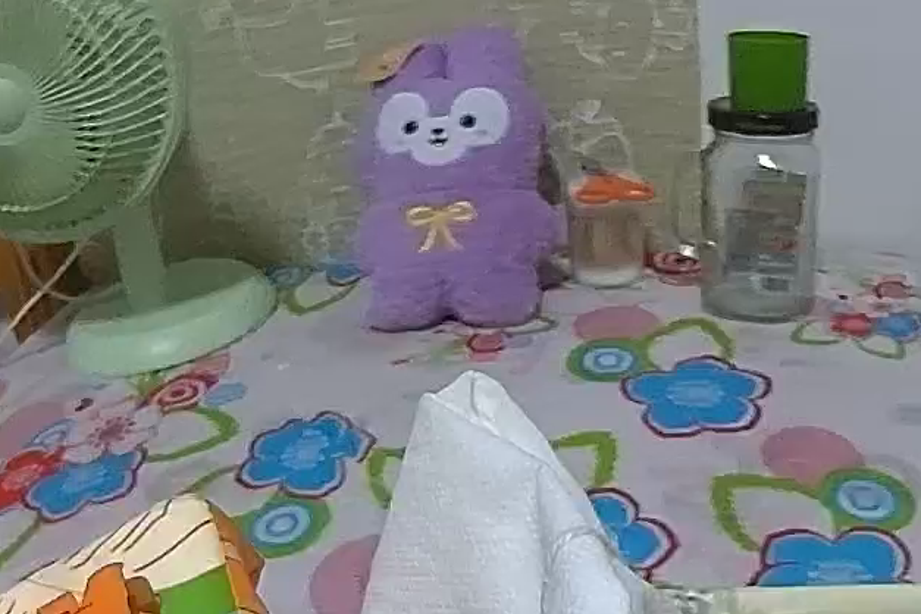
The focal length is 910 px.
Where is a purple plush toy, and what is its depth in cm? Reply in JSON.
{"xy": [460, 228], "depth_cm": 58.7}
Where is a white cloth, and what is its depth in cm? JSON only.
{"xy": [492, 547], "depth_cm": 13.7}
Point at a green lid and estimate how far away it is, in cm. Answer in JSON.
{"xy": [761, 63], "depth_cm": 52.1}
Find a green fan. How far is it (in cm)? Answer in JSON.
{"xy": [35, 43], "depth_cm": 42.6}
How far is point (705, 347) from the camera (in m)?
0.57
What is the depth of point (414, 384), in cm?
54.9
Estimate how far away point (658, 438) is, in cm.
48.4
